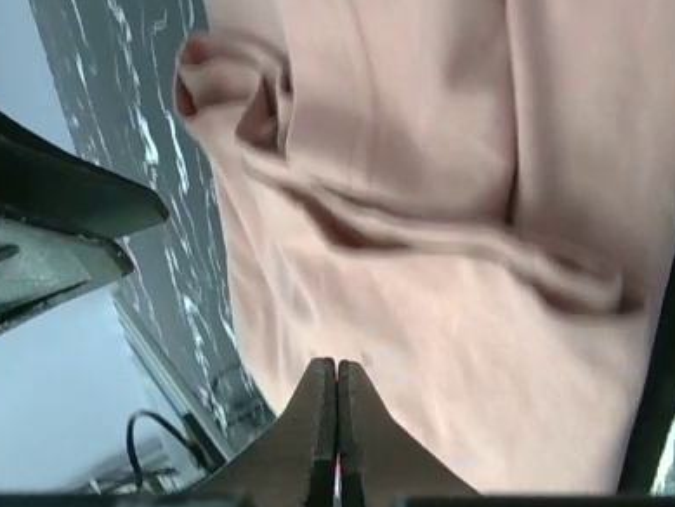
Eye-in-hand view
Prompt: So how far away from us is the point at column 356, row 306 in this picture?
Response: 235 mm

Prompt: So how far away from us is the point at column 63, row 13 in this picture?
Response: 506 mm

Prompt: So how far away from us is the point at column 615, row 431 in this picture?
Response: 158 mm

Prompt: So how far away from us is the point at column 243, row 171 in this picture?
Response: 232 mm

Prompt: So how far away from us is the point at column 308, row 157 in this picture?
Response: 188 mm

